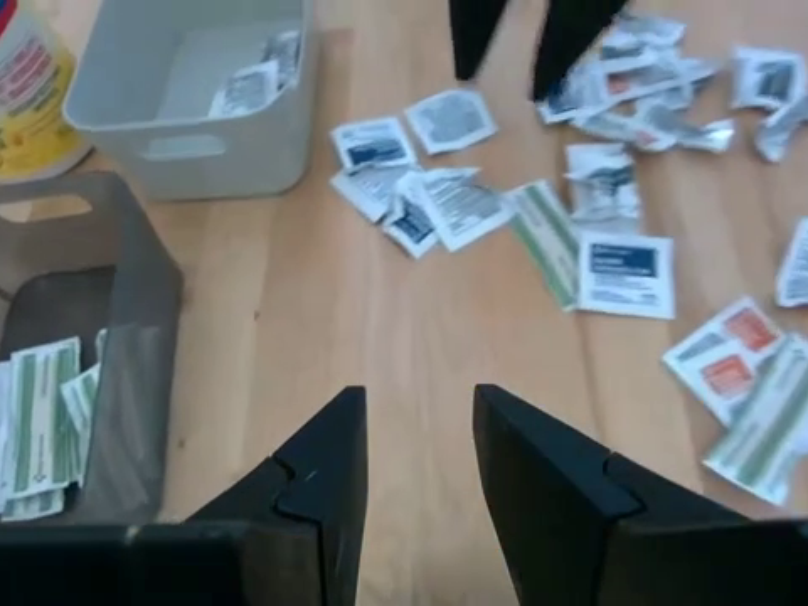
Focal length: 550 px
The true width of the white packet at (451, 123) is 0.05 meters.
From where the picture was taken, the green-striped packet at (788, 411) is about 0.27 meters away.
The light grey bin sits 0.45 meters from the camera.
